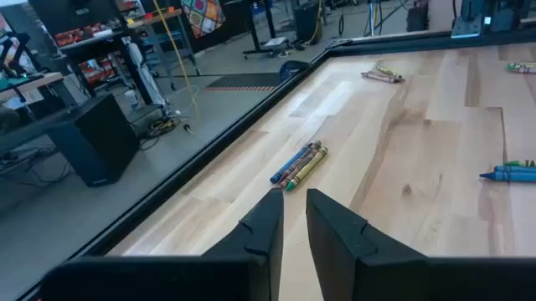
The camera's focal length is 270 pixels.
**Should you shift left or right to be lined up with the blue crayon near (508, 176)?**
Right

**Can you tell how far the blue crayon near (508, 176) is from the camera?**
26 cm

